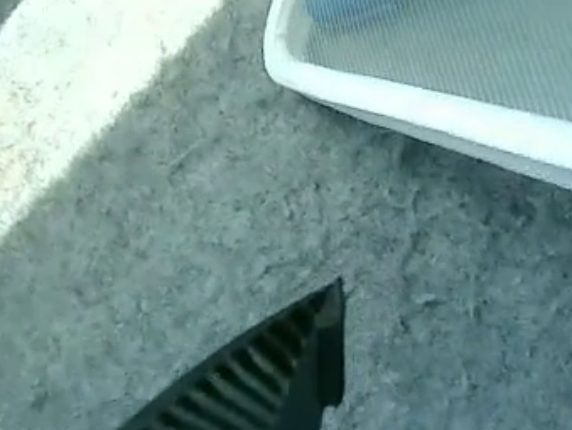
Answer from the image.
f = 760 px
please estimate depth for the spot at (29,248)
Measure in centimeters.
33.8
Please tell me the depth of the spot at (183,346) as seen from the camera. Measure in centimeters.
30.3
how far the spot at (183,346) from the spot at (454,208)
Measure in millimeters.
119
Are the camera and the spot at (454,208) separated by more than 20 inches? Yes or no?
No
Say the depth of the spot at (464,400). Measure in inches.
10.1
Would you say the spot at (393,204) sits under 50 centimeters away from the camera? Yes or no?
Yes
